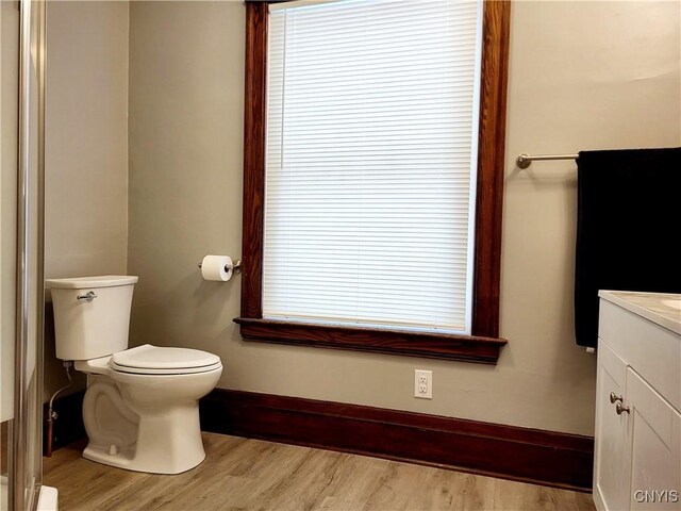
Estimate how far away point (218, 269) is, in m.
2.40
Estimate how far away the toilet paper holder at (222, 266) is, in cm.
248.9
